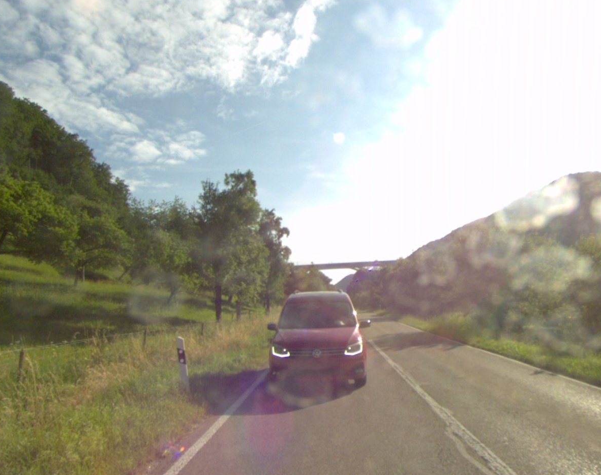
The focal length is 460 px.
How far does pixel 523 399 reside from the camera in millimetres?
6938

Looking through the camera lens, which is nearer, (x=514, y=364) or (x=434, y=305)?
(x=514, y=364)

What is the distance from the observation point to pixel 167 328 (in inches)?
933

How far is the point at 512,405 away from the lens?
21.5ft

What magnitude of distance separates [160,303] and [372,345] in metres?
19.8

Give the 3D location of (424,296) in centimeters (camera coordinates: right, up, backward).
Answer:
(1227, -587, -4468)

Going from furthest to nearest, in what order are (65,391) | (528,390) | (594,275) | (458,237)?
1. (458,237)
2. (594,275)
3. (65,391)
4. (528,390)

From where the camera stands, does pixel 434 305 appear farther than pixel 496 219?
Yes

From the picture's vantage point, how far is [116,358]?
40.0ft

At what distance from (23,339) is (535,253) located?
22.5m

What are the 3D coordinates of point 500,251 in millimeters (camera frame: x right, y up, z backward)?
(10212, -728, -23210)

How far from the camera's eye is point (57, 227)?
28.7 metres

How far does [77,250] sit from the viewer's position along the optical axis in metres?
27.4

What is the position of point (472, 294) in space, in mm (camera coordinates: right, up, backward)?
(8503, -2814, -22212)

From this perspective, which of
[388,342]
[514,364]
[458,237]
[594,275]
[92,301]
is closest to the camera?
[514,364]

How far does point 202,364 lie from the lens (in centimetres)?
1143

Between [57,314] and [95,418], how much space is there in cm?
1758

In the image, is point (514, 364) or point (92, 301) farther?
point (92, 301)

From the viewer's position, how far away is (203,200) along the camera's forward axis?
2639cm

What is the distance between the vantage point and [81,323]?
70.4 ft

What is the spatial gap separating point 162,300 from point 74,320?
11.7 meters

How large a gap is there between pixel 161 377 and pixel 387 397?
4261 millimetres

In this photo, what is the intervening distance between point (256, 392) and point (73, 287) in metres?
25.2
